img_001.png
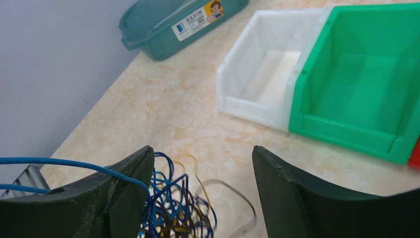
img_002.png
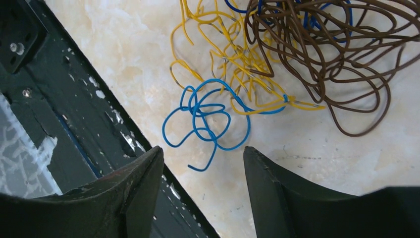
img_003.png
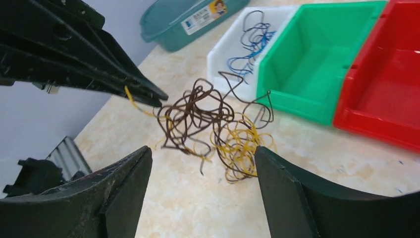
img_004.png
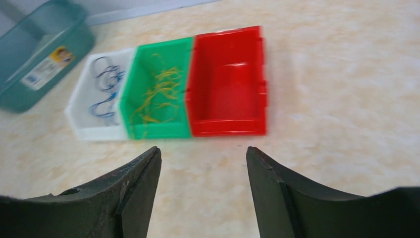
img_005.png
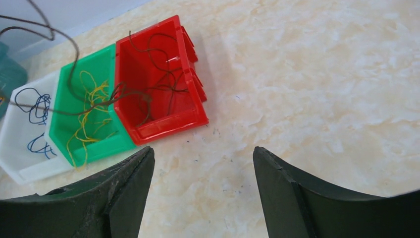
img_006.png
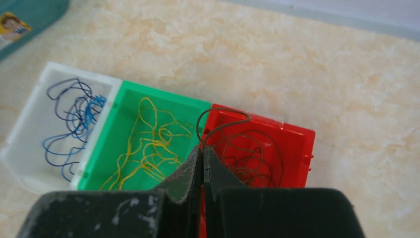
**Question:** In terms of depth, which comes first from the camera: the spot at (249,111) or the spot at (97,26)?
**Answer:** spot at (249,111)

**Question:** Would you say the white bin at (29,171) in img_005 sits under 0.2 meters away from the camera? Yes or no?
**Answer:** No.

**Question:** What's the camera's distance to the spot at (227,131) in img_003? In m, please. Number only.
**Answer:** 0.388

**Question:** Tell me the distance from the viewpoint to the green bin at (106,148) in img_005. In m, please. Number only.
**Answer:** 0.334

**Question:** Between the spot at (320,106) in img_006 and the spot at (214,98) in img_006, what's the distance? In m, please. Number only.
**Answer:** 0.160

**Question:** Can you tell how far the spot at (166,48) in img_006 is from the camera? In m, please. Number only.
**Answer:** 0.373

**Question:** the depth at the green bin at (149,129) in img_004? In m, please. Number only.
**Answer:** 0.368

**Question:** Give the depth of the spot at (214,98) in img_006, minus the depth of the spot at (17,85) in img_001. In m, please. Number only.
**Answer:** -0.150

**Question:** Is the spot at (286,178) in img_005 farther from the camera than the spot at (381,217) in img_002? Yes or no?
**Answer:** Yes.

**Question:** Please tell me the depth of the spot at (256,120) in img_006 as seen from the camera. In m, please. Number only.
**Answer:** 0.241

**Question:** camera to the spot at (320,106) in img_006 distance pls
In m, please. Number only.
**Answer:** 0.317

